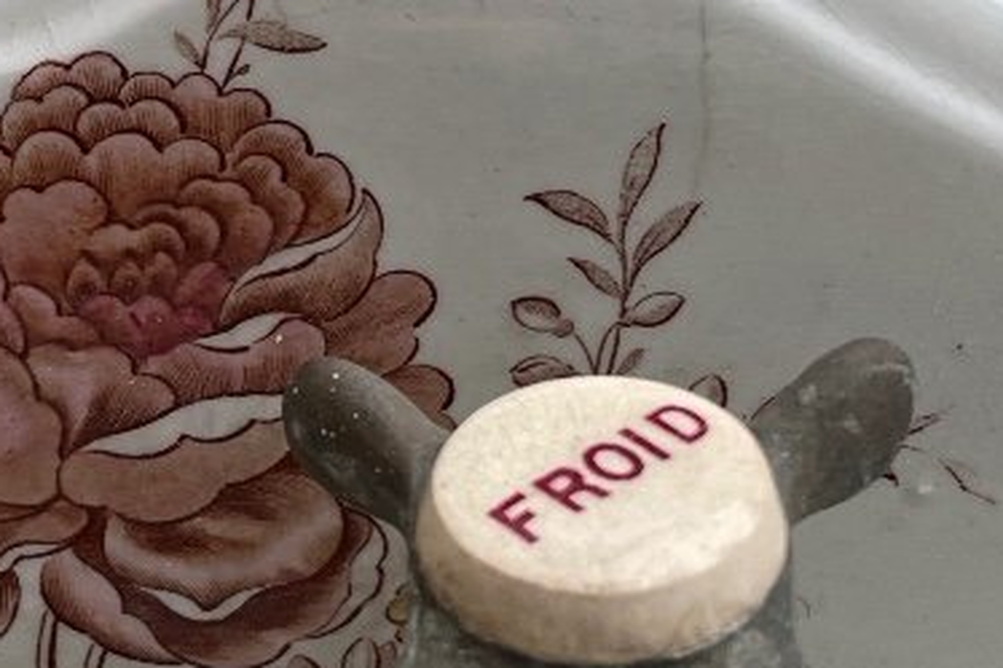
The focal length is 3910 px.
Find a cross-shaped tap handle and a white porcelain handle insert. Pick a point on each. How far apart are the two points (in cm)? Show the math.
Cross-shaped tap handle: pixel (612, 607), depth ~ 30.3 cm
White porcelain handle insert: pixel (602, 521), depth ~ 30.6 cm
Difference in the image plane ~ 0.7 cm
Depth difference = 30.6 - 30.3 = 0.3 cm
Distance = sqrt(difference in the image plane**2 + depth difference**2) = sqrt(0.7**2 + 0.3**2) = 0.8 cm
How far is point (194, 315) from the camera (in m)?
0.39
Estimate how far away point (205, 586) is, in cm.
40.4
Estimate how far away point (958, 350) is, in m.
0.38
